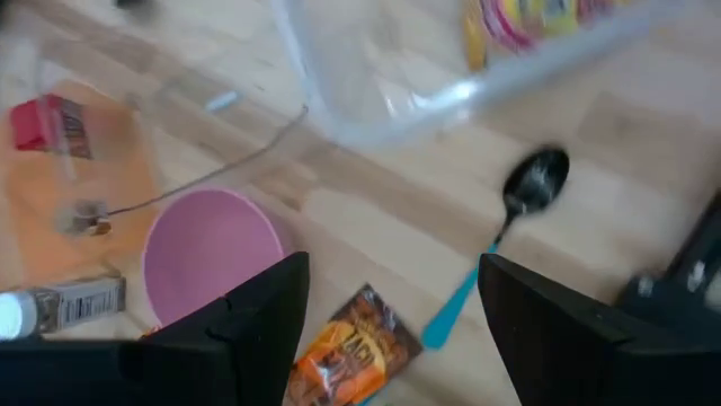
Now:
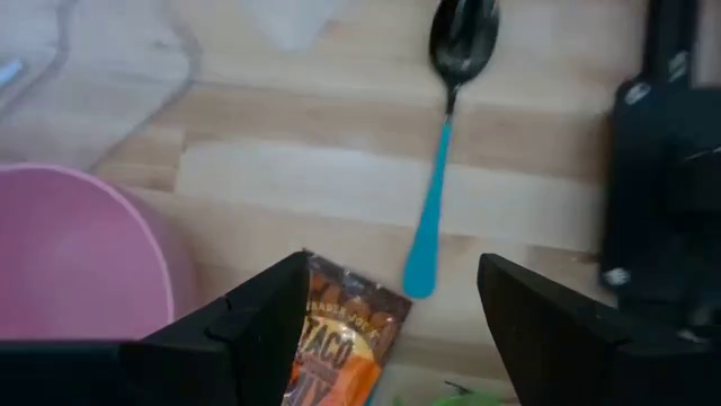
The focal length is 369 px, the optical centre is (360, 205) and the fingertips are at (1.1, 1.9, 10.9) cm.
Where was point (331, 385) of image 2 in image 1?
[353, 375]
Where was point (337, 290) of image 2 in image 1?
[378, 318]
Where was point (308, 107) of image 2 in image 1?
[406, 192]
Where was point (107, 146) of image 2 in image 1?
[269, 166]
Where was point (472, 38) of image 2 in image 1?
[537, 192]
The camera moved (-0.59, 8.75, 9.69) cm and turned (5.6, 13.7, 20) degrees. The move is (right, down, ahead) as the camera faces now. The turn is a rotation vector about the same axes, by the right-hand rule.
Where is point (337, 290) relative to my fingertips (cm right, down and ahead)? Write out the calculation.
In image 1: (378, 318)
Lens distortion: small
Corrected for the turn = (378, 318) rotated by (-5.6, -13.7, -20) degrees = (336, 361)
Shift in y = 361 - 290 = 71 px
Pixels from centre = 361 - 205 = 156 px
Depth = (focal length × move down - pixels from centre × move ahead) / shift = (369 × 8.75 - 156 × 9.69) / 71 = (3228.75 - 1511.64) / 71 = 1717.11 / 71 = 24.2 cm
Right of the camera = (x - centre x) × depth / focal length = (337 - 360) × 24.2 / 369 = -1.5 cm
Down from the camera = (y - centre y) × depth / focal length = (290 - 205) × 24.2 / 369 = 5.6 cm
Offset = (right, down, depth) - fingertips = (-1.5, 5.6, 24.2) - (1.1, 1.9, 10.9) = (-2.6, 3.7, 13.3) cm
Is that point where the fingertips would close? no
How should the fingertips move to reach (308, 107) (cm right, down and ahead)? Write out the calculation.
In image 1: (406, 192)
Lens distortion: small
Corrected for the turn = (406, 192) rotated by (-5.6, -13.7, -20) degrees = (318, 228)
Shift in y = 228 - 107 = 121 px
Pixels from centre = 228 - 205 = 23 px
Depth = (focal length × move down - pixels from centre × move ahead) / shift = (369 × 8.75 - 23 × 9.69) / 121 = (3228.75 - 222.87) / 121 = 3005.88 / 121 = 24.8 cm
Right of the camera = (x - centre x) × depth / focal length = (308 - 360) × 24.8 / 369 = -3.5 cm
Down from the camera = (y - centre y) × depth / focal length = (107 - 205) × 24.8 / 369 = -6.6 cm
Offset = (right, down, depth) - fingertips = (-3.5, -6.6, 24.8) - (1.1, 1.9, 10.9) = (-4.6, -8.5, 13.9) cm
Is that point where the fingertips would close? no
